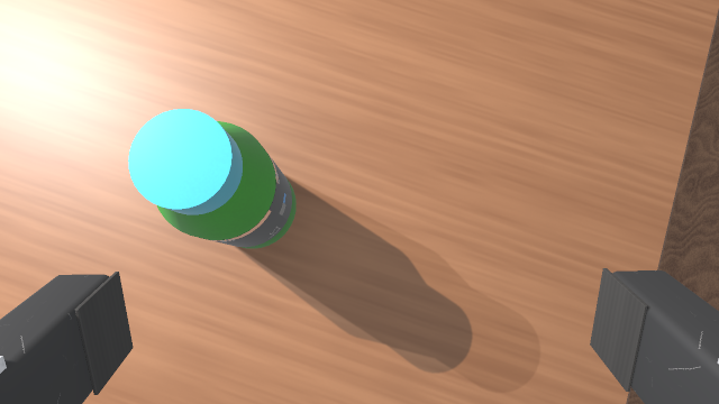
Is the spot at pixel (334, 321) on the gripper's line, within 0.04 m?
No

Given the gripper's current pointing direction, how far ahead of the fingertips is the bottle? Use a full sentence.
The gripper's remaining advance to be level with the bottle is 0.038 m.

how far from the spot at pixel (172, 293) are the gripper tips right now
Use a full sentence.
The spot at pixel (172, 293) is located 0.149 m from the end effector's fingertips.

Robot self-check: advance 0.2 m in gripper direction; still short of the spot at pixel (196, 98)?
No

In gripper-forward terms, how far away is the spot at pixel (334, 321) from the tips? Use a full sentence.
Projected onto the approach axis, the distance from the fingertips to the spot at pixel (334, 321) comes to 0.100 m.

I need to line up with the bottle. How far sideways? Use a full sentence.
The sideways correction needed to align the end effector with the bottle is 0.043 m left.

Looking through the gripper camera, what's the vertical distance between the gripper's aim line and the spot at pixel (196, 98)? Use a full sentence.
Seen from the wrist camera, the spot at pixel (196, 98) sits off the gripper axis vertically, at 0.031 m up.

